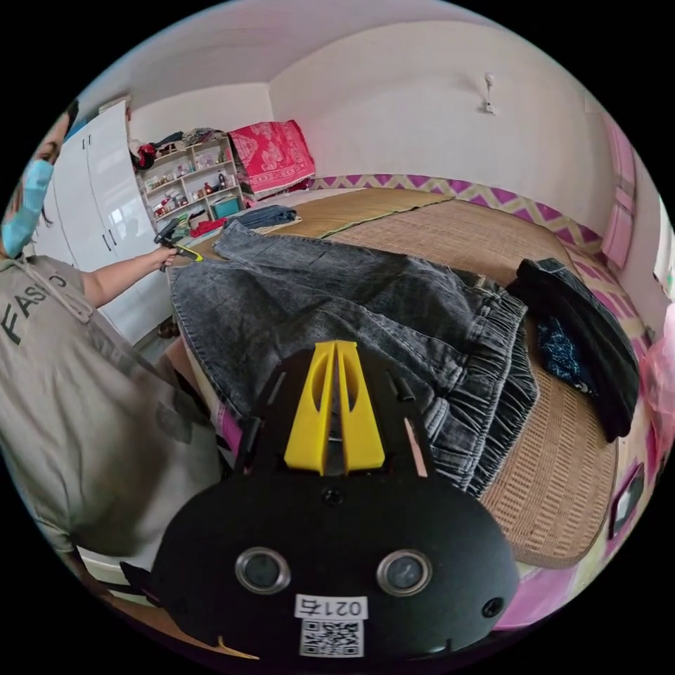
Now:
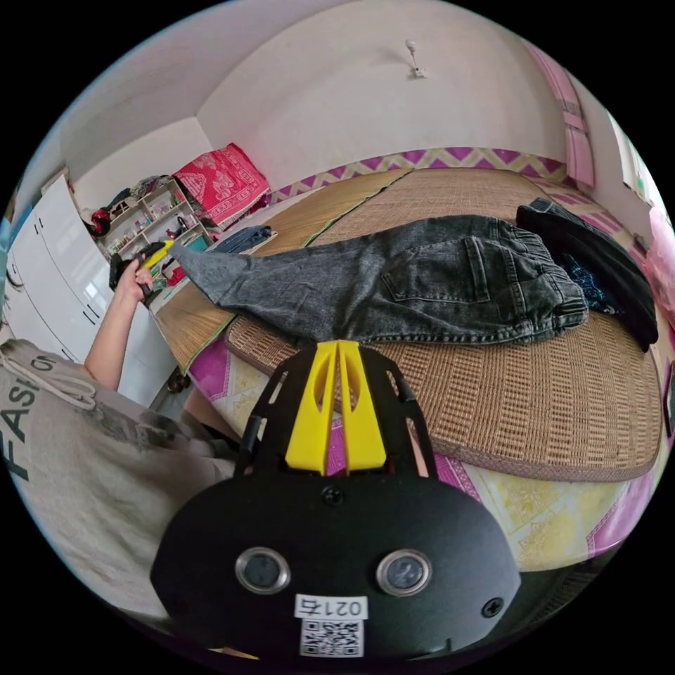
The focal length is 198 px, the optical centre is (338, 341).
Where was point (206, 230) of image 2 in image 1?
[242, 194]
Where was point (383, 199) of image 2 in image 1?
[409, 217]
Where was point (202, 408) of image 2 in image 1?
[181, 359]
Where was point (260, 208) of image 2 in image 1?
[299, 190]
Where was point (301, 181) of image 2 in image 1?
[346, 176]
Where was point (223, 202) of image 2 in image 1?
[266, 173]
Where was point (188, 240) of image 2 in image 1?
[222, 199]
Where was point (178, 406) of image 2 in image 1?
[162, 349]
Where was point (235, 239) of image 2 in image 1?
[262, 213]
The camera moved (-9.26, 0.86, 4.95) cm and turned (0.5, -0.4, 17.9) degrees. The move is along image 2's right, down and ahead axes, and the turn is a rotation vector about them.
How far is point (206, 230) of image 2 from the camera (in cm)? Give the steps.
Same point in image 1: (242, 194)
Lens distortion: too large to triangulate
Depth by eye ≈ 290.5 cm
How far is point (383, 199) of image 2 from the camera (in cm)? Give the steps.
Same point in image 1: (409, 217)
Lens distortion: too large to triangulate
Depth by eye ≈ 112.3 cm
